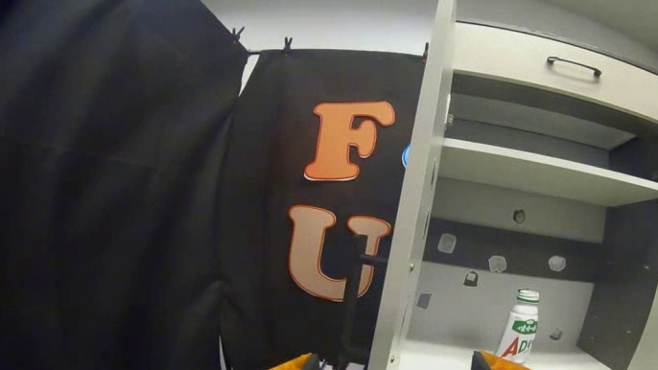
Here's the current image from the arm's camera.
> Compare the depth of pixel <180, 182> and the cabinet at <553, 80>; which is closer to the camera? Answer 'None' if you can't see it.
The cabinet at <553, 80>.
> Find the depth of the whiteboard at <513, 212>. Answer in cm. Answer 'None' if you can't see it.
None
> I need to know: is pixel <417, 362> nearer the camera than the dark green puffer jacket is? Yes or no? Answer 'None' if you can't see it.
None
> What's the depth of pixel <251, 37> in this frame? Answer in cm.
Approx. 134 cm.
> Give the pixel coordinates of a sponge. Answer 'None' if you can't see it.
None
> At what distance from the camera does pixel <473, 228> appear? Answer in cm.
Approx. 66 cm.
